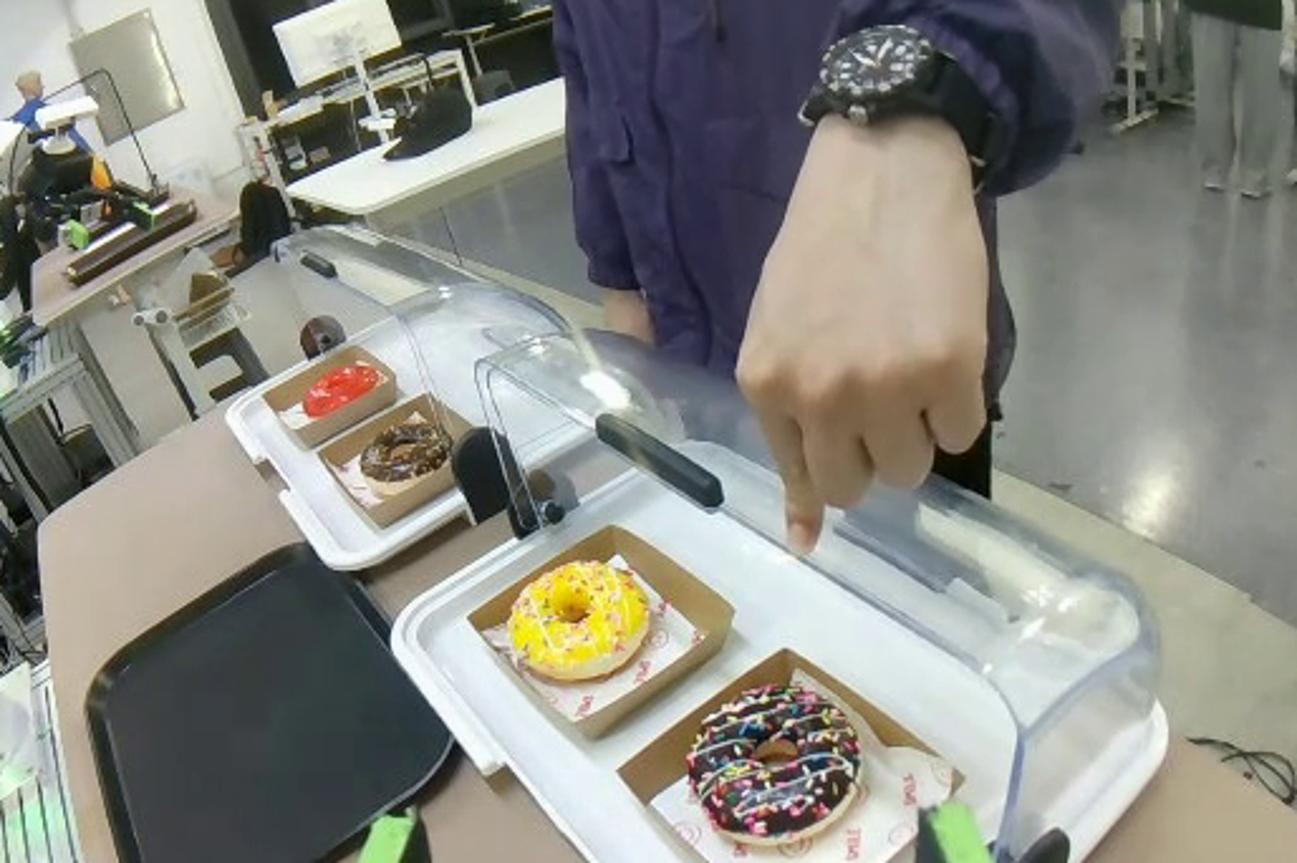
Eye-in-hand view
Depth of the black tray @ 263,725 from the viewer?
From the lens, the black tray @ 263,725 is about 62.7 centimeters away.
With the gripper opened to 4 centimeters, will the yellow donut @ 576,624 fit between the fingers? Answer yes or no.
No
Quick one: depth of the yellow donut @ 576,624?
Relative to the camera, the yellow donut @ 576,624 sits at a depth of 58.3 centimeters.
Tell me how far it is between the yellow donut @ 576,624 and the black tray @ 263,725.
The actual distance between the yellow donut @ 576,624 and the black tray @ 263,725 is close to 25.5 centimeters.
